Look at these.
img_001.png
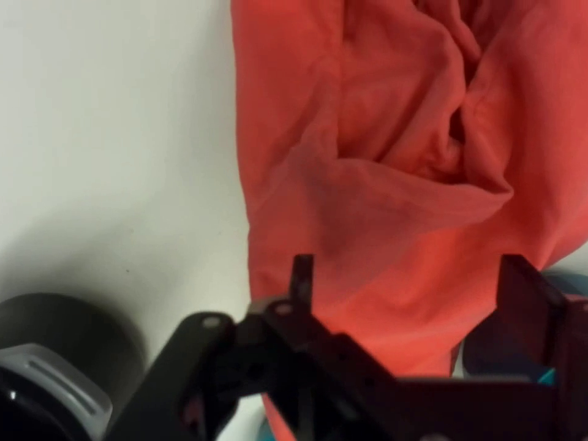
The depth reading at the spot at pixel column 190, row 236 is 269 mm.
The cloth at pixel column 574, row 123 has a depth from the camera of 159 mm.
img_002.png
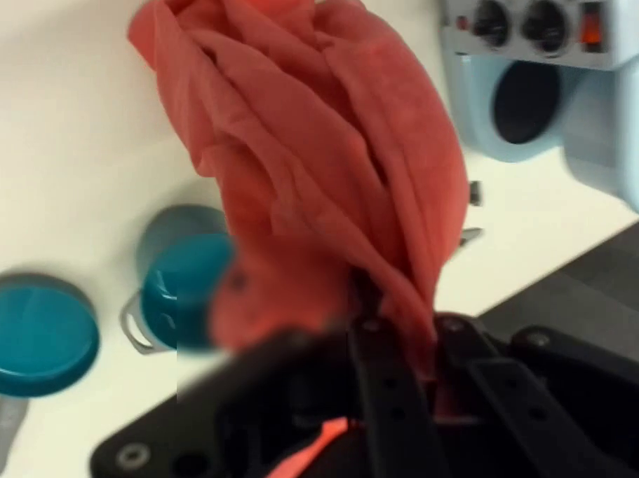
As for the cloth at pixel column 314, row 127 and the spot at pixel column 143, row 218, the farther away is the spot at pixel column 143, row 218.
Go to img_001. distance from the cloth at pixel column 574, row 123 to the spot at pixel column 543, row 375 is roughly 116 mm
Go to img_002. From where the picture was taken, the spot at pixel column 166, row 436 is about 88 mm away.
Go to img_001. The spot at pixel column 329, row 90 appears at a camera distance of 190 mm.
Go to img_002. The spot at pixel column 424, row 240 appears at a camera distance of 143 mm.
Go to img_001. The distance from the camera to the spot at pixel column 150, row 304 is 286 mm.
